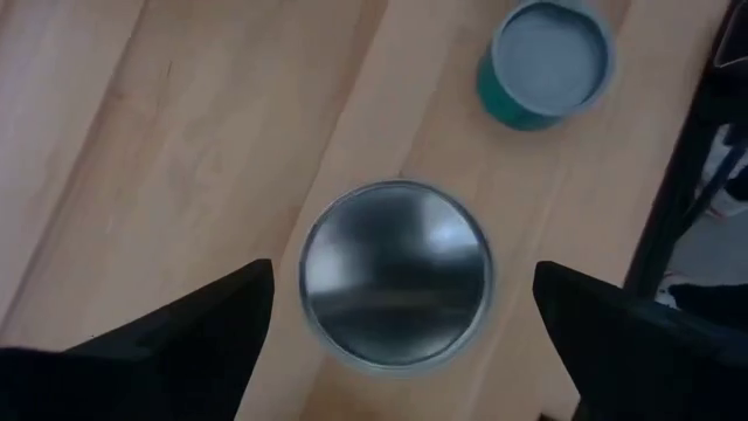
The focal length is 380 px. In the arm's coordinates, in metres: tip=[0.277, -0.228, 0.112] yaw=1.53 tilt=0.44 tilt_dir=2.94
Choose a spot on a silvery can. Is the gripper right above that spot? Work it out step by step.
Silvery can: at (395, 275)
Going straight down, the gripper lands at: (402, 275)
Error right in the picture ~ -0.002 m
Error up in the picture ~ 0.000 m
Picture right, in the arm's axes = (cos(yaw), sin(yaw)) = (cos(1.53), sin(1.53)) = (0.041, 0.999)
Picture up, in the arm's axes = (-sin(yaw), cos(yaw)) = (-0.999, 0.041)
Move = error right * picture right + error up * picture up = -0.002 * (0.041, 0.999) + 0.000 * (-0.999, 0.041) = (0.000, -0.002) m
Goal = tip + move = (0.277, -0.228) + (0.000, -0.002) = (0.277, -0.230) m
Length of the move = sqrt(0.000**2 + (-0.002)**2) = 0.002 m
Lined up (within 0.02 m)? 0.002 < 0.02, so yes
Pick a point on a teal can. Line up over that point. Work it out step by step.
Teal can: at (547, 64)
Going straight down, the gripper lands at: (402, 275)
Error right in the picture ~ 0.090 m
Error up in the picture ~ 0.109 m
Picture right, in the arm's axes = (cos(yaw), sin(yaw)) = (cos(1.53), sin(1.53)) = (0.041, 0.999)
Picture up, in the arm's axes = (-sin(yaw), cos(yaw)) = (-0.999, 0.041)
Move = error right * picture right + error up * picture up = 0.090 * (0.041, 0.999) + 0.109 * (-0.999, 0.041) = (-0.105, 0.094) m
Goal = tip + move = (0.277, -0.228) + (-0.105, 0.094) = (0.172, -0.134) m
Length of the move = sqrt((-0.105)**2 + 0.094**2) = 0.141 m
Lined up before moving (within 0.02 m)? 0.141 >= 0.02, so no
